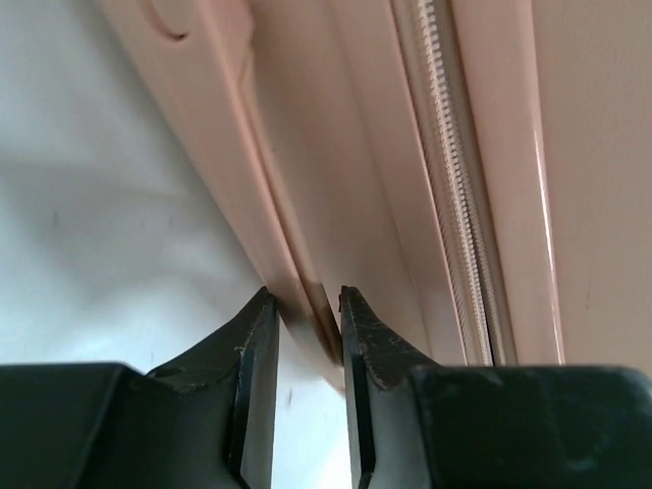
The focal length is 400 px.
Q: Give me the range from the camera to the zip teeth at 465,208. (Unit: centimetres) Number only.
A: 13.6
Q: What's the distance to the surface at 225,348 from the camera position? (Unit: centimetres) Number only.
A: 8.6
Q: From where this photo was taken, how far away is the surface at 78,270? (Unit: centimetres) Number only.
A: 13.5
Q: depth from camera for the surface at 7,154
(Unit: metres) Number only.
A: 0.119
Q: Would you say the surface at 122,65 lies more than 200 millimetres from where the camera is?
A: No
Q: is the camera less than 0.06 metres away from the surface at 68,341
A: No
